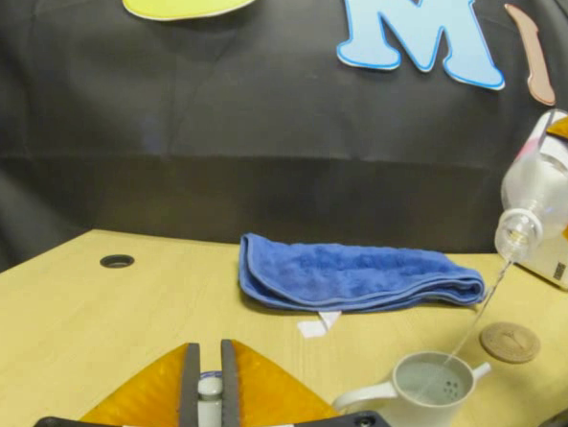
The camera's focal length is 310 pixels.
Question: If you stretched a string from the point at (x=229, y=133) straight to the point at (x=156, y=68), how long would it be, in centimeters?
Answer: about 20.7 cm

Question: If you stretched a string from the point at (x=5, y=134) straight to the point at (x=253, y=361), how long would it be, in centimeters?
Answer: about 74.1 cm

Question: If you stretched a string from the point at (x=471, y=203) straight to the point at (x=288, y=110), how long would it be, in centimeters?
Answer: about 43.6 cm

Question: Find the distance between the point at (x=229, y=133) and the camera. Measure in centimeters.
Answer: about 53.0 cm

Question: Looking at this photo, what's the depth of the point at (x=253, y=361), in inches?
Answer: about 4.7 in

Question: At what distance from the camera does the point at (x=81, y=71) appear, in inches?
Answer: about 18.2 in

